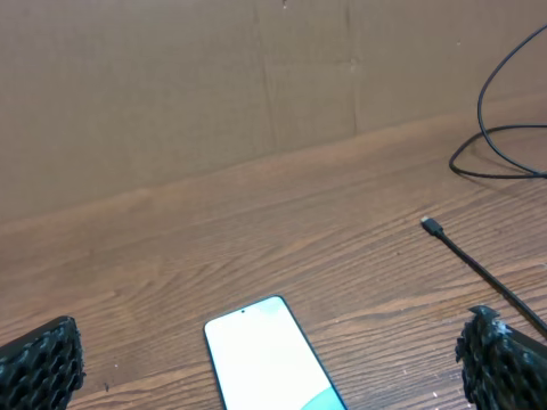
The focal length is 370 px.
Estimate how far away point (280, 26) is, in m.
0.56
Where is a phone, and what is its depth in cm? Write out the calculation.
Location: (271, 374)
Endpoints: (220, 387), (312, 351)
Size in the image = sqrt((312 - 220)^2 + (387 - 351)^2) = 99 px
Actual size ≈ 7.2 cm
Distance = focal length * actual size / size in the image = 370 * 7.2 / 99 = 26.9 cm
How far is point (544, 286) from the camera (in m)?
0.30
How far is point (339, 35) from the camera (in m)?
0.58
